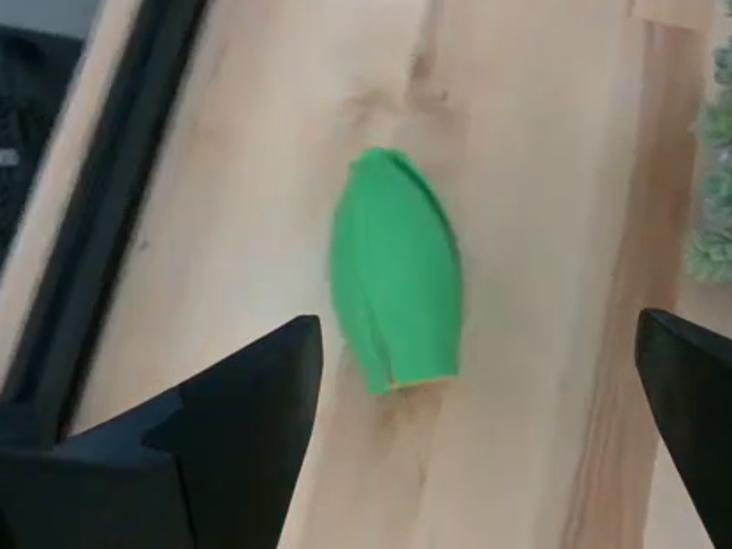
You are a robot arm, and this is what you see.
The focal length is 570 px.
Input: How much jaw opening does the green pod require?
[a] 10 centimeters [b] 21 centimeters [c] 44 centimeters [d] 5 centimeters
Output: d
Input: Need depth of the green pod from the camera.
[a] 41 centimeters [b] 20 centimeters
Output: b
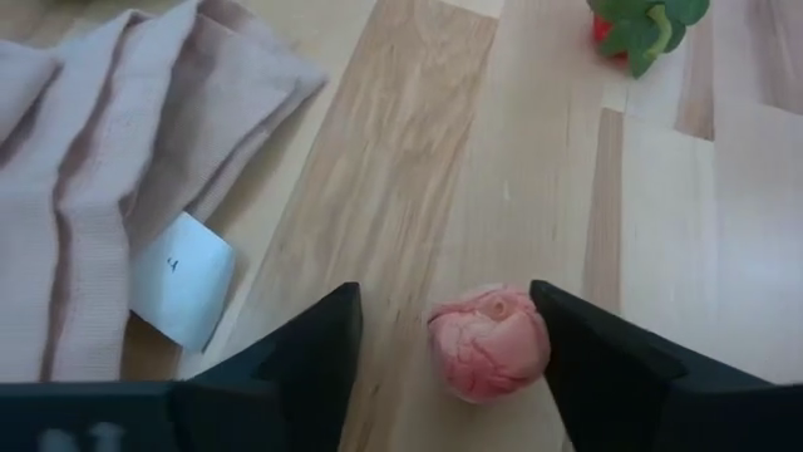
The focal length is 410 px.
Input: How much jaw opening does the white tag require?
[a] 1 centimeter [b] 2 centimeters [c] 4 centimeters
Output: b
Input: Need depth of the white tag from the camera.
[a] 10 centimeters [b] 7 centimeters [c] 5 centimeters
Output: a
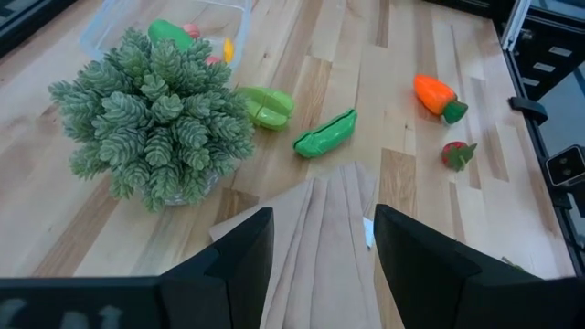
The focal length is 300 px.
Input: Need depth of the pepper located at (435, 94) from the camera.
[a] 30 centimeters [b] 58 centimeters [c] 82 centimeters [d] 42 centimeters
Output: d
